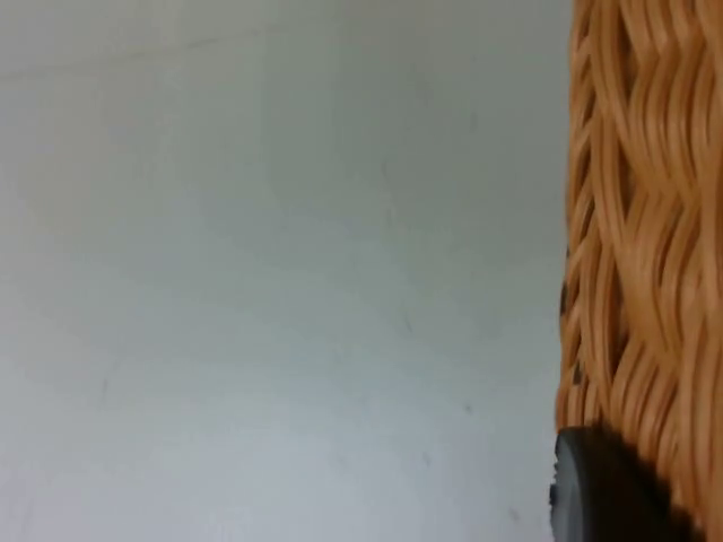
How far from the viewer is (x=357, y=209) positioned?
0.282 metres

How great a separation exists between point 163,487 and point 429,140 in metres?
0.176

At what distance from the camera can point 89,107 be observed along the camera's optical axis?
0.780ft

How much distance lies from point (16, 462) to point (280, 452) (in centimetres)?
9.3

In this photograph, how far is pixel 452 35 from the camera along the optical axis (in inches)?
11.89

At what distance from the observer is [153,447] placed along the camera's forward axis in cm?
25.4

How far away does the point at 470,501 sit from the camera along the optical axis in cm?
31.9

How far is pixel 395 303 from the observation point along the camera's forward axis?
29.1 cm

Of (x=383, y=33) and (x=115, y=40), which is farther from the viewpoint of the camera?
(x=383, y=33)

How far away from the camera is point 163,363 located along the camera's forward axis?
9.98 inches

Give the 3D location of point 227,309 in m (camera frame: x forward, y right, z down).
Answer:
(0.263, -0.052, 0.010)

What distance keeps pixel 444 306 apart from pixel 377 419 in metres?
0.057

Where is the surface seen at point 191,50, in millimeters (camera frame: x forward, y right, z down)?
(252, -63, -85)

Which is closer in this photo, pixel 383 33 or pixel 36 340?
pixel 36 340

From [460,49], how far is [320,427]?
173 millimetres

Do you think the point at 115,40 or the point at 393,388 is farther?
the point at 393,388

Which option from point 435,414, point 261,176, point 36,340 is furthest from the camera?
point 435,414

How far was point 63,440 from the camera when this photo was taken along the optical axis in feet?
0.787

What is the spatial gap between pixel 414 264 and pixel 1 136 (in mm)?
160

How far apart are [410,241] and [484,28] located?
3.98 inches

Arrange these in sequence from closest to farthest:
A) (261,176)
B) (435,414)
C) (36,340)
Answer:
(36,340), (261,176), (435,414)

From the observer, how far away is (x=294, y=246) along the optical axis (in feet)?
0.894

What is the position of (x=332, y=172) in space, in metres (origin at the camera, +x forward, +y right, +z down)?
(0.278, -0.013, -0.045)
